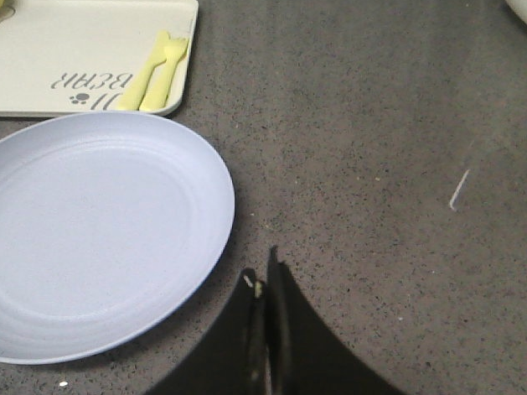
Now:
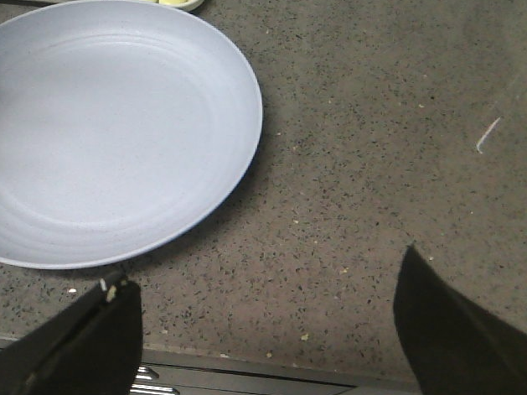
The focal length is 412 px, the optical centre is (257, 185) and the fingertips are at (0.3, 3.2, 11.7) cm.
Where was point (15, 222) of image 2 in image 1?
[9, 321]
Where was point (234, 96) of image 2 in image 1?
[209, 184]
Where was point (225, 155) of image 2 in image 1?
[203, 238]
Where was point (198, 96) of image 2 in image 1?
[177, 188]
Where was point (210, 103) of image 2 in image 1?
[188, 192]
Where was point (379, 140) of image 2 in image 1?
[343, 212]
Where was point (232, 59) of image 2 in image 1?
[204, 152]
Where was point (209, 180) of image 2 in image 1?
[189, 264]
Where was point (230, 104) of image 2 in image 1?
[206, 192]
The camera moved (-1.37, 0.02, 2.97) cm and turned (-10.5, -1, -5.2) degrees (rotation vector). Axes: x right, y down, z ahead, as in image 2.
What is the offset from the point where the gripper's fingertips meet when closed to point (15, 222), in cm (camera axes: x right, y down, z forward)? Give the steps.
Match in image 1: (9, 321)
Lens distortion: small
With the camera's turn undone = (9, 321) rotated by (10.5, 1, 5.2) degrees = (20, 219)
Shift in x = 20 − 15 = 5 px, too small to triangulate
Estimated depth ≈ 25.4 cm
Right of the camera ≈ -14.7 cm
Down from the camera ≈ 2.3 cm
Offset = (right, down, depth) − fingertips = (-14.7, 2.3, 25.4) − (0.3, 3.2, 11.7) = (-15.0, -0.9, 13.7) cm
Between the fingers? no
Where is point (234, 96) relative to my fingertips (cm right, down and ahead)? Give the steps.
Match in image 1: (209, 184)
Lens distortion: small
With the camera's turn undone = (209, 184) rotated by (10.5, 1, 5.2) degrees = (219, 104)
Shift in x = 219 − 234 = -15 px
Pixels from centre = 219 − 257 = -38 px
Depth = (focal length × move right − pixels from centre × move ahead) ÷ shift = (412 × (-1.37) − (-38) × 2.97) ÷ (-15) = (-564.44 − (-112.86)) ÷ (-15) = -451.58 ÷ (-15) = 30.1 cm
Right of the camera = (x − centre x) × depth ÷ focal length = (234 − 257) × 30.1 ÷ 412 = -1.7 cm
Down from the camera = (y − centre y) × depth ÷ focal length = (96 − 185) × 30.1 ÷ 412 = -6.5 cm
Offset = (right, down, depth) − fingertips = (-1.7, -6.5, 30.1) − (0.3, 3.2, 11.7) = (-2.0, -9.7, 18.4) cm
Between the fingers? no
